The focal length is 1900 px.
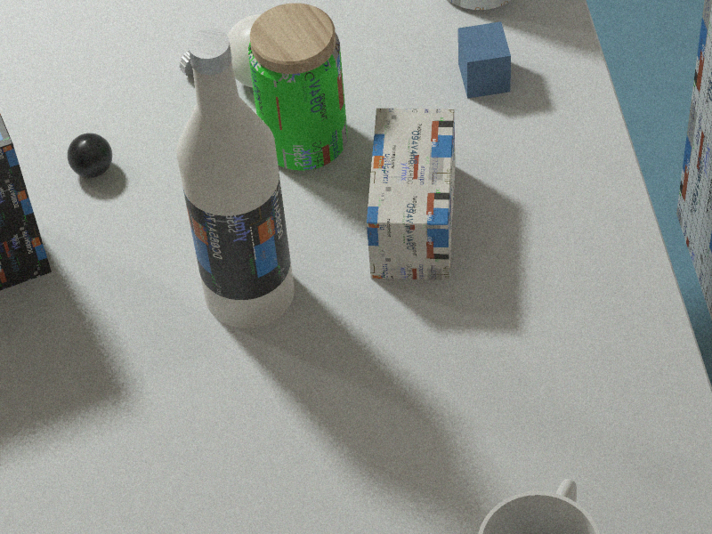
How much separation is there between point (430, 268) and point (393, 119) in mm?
132

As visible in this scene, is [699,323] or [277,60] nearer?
[277,60]

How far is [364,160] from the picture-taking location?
66.21 inches

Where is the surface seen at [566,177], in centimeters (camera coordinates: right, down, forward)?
(18.4, -7.8, 165.8)

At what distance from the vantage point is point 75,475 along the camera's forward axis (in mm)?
1501

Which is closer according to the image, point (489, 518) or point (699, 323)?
point (489, 518)

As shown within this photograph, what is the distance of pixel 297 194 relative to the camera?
1.662 metres

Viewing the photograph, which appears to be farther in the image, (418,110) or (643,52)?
(643,52)

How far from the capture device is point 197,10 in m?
1.806

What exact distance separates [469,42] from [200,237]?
34.8 cm

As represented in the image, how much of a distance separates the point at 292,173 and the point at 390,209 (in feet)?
0.515

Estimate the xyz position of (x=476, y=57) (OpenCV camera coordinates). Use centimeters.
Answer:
(10.7, -18.6, 168.5)

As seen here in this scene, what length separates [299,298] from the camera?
1.594m

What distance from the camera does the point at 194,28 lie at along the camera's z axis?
1792 mm

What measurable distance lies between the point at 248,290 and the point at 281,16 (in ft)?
0.788

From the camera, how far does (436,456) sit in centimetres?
149.4

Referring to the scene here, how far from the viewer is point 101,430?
1.525 metres
